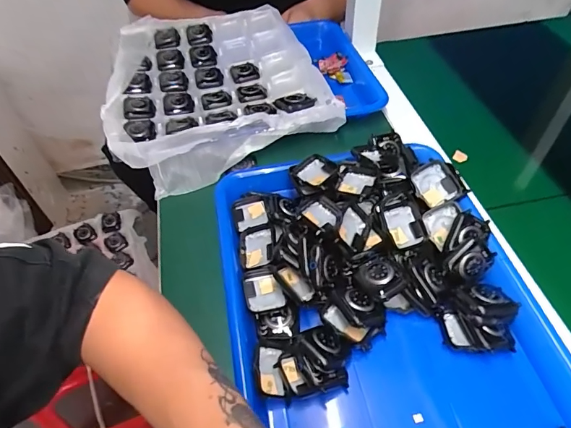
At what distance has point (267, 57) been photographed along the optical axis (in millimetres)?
601

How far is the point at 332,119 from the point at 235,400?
0.329 m

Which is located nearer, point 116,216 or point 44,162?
point 116,216

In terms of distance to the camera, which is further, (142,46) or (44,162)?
(44,162)

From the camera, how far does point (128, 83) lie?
21.58 inches

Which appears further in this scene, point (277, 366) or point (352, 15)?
point (352, 15)

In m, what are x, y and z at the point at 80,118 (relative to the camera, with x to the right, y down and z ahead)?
(-0.648, -0.300, 1.300)

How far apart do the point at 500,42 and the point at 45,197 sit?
1217mm

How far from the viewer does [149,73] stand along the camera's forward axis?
0.565m

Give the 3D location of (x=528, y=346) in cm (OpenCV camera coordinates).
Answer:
(19.4, 10.6, 33.6)

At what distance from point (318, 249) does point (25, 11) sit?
1.146m

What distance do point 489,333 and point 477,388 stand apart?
0.142 feet

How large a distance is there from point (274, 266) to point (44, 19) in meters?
1.075

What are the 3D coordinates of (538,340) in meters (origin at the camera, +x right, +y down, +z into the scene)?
(0.203, 0.101, 0.338)

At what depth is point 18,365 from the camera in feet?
0.947

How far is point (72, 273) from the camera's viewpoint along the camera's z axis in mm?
322

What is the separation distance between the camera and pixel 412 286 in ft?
1.146

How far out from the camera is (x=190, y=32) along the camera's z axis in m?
0.627

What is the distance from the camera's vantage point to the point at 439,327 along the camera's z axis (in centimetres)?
35.2

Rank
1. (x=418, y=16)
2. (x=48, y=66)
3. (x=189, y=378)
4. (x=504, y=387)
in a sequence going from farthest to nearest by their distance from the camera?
(x=418, y=16), (x=48, y=66), (x=504, y=387), (x=189, y=378)

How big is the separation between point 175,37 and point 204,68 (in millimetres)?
82

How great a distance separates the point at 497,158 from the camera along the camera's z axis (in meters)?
0.928

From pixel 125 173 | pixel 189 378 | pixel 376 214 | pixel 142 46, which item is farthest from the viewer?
pixel 125 173
